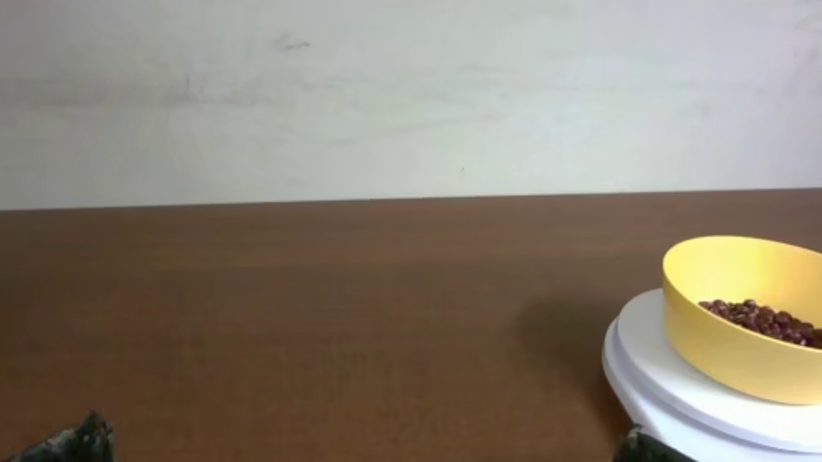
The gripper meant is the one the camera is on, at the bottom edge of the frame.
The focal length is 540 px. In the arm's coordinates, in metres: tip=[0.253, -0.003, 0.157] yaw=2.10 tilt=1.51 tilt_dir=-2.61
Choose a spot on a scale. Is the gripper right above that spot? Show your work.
Scale: pixel (809, 454)
Where the gripper would land: below the image
Gap right in the image ≈ 0.221 m
Gap up in the image ≈ 0.124 m
Image right, in the arm's axes = (cos(yaw), sin(yaw)) = (cos(2.10), sin(2.10)) = (-0.505, 0.863)
Image up, in the arm's axes = (-sin(yaw), cos(yaw)) = (-0.863, -0.505)
Move = gap right · image right + gap up · image up = 0.221 · (-0.505, 0.863) + 0.124 · (-0.863, -0.505) = (-0.219, 0.128) m
Goal = tip + move = (0.253, -0.003) + (-0.219, 0.128) = (0.034, 0.125) m
Length of the move = √((-0.219)² + 0.128²) = 0.254 m
Lined up (within 0.02 m)? 0.254 ≥ 0.02, so no
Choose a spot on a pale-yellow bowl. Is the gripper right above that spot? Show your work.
Pale-yellow bowl: pixel (721, 267)
Where the gripper would land: below the image
Gap right in the image ≈ 0.227 m
Gap up in the image ≈ 0.240 m
Image right, in the arm's axes = (cos(yaw), sin(yaw)) = (cos(2.10), sin(2.10)) = (-0.505, 0.863)
Image up, in the arm's axes = (-sin(yaw), cos(yaw)) = (-0.863, -0.505)
Move = gap right · image right + gap up · image up = 0.227 · (-0.505, 0.863) + 0.240 · (-0.863, -0.505) = (-0.322, 0.075) m
Goal = tip + move = (0.253, -0.003) + (-0.322, 0.075) = (-0.069, 0.072) m
Length of the move = √((-0.322)² + 0.075²) = 0.331 m
Lined up (within 0.02 m)? 0.331 ≥ 0.02, so no
